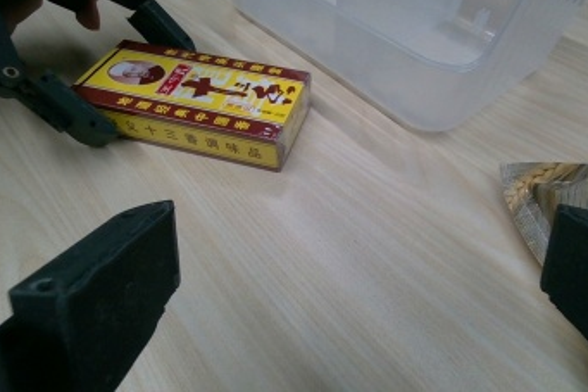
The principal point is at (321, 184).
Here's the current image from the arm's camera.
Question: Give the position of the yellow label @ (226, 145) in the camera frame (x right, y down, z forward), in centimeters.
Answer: -4.8, -2.0, 19.0

